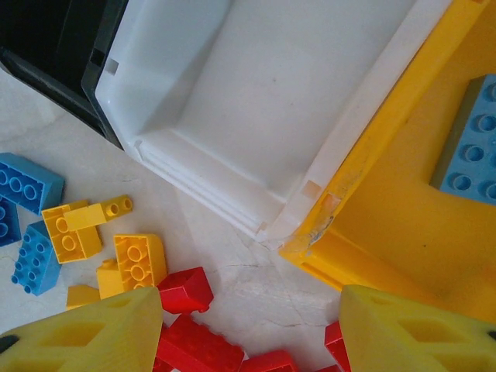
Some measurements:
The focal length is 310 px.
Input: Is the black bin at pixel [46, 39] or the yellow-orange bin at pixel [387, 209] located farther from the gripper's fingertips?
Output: The black bin.
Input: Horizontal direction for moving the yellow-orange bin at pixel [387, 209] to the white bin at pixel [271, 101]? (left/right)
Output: Left.
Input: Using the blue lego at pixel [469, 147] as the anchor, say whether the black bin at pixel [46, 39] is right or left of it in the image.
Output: Left.
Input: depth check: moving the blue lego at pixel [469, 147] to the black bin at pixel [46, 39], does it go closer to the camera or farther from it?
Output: Farther.
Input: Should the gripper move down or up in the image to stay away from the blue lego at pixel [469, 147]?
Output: Down.
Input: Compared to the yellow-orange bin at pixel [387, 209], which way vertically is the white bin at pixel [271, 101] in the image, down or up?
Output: Up.
